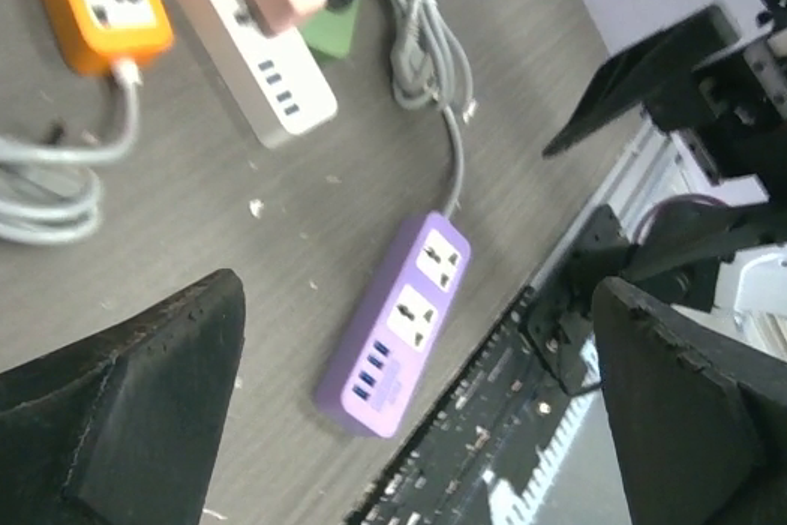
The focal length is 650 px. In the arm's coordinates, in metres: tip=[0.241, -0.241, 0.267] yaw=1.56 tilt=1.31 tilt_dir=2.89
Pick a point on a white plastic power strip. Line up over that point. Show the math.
White plastic power strip: at (269, 69)
Going straight down, the gripper lands at: (94, 361)
Error right in the image ≈ 0.063 m
Error up in the image ≈ 0.177 m
Image right, in the arm's axes = (cos(yaw), sin(yaw)) = (cos(1.56), sin(1.56)) = (0.011, 1.000)
Image up, in the arm's axes = (-sin(yaw), cos(yaw)) = (-1.000, 0.011)
Move = error right * image right + error up * image up = 0.063 * (0.011, 1.000) + 0.177 * (-1.000, 0.011) = (-0.176, 0.065) m
New position = tip + move = (0.241, -0.241) + (-0.176, 0.065) = (0.065, -0.176) m
Distance to move = sqrt((-0.176)^2 + 0.065^2) = 0.188 m
Lined up to begin with (within 0.02 m)? 0.188 >= 0.02, so no
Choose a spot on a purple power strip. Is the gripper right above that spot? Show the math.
Purple power strip: at (366, 390)
Going straight down, the gripper lands at: (94, 361)
Error right in the image ≈ 0.152 m
Error up in the image ≈ -0.009 m
Image right, in the arm's axes = (cos(yaw), sin(yaw)) = (cos(1.56), sin(1.56)) = (0.011, 1.000)
Image up, in the arm's axes = (-sin(yaw), cos(yaw)) = (-1.000, 0.011)
Move = error right * image right + error up * image up = 0.152 * (0.011, 1.000) + (-0.009) * (-1.000, 0.011) = (0.011, 0.152) m
New position = tip + move = (0.241, -0.241) + (0.011, 0.152) = (0.252, -0.089) m
Distance to move = sqrt(0.011^2 + 0.152^2) = 0.152 m
Lined up (within 0.02 m)? 0.152 >= 0.02, so no
